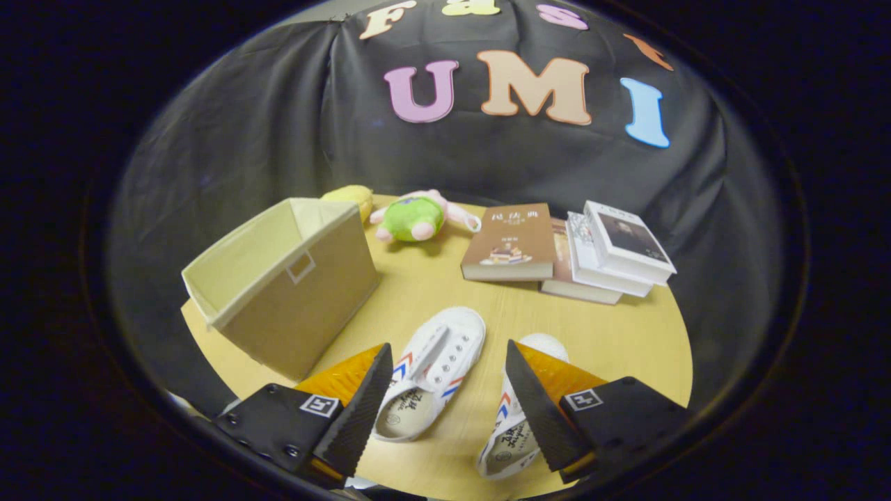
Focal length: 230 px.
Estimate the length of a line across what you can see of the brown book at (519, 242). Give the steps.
Actual size: about 16.6 cm
Opposite edges: (470, 242), (553, 242)
Size in pixels = 553 - 470 = 83 px
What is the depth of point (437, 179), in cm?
79.5
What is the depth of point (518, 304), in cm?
36.8
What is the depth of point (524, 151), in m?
0.630
